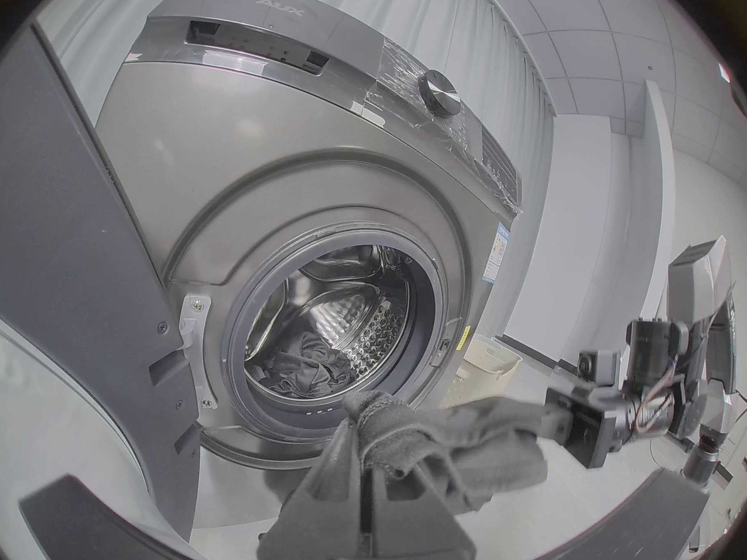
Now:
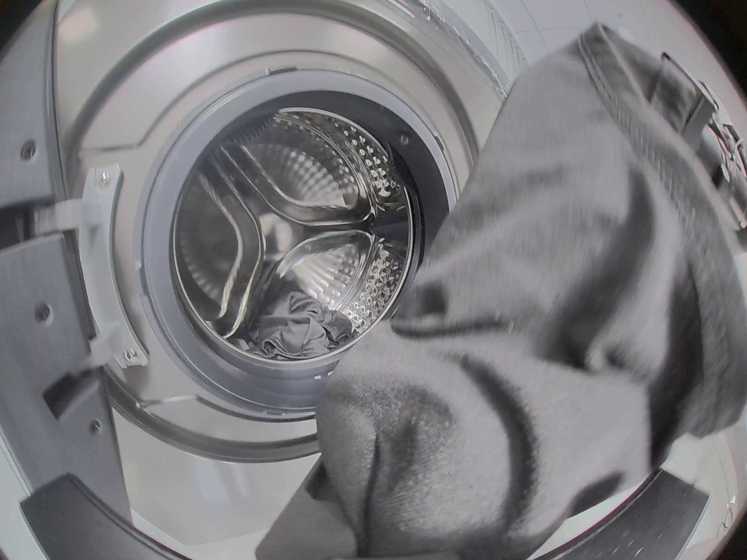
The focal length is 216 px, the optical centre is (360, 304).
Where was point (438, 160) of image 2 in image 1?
[431, 277]
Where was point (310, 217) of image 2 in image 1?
[328, 274]
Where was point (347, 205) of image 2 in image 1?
[360, 262]
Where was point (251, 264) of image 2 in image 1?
[275, 310]
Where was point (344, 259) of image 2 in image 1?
[352, 307]
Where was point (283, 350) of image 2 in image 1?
[296, 388]
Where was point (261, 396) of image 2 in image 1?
[284, 428]
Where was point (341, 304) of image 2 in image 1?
[344, 342]
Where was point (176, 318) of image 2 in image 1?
[243, 385]
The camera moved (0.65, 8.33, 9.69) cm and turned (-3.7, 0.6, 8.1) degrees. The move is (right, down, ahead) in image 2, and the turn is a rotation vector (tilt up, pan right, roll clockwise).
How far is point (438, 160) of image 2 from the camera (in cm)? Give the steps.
Same point in image 1: (431, 277)
Lens distortion: too large to triangulate
Depth by eye ≈ 19.7 cm
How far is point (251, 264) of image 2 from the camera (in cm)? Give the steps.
Same point in image 1: (275, 310)
Lens distortion: too large to triangulate
Depth by eye ≈ 39.1 cm
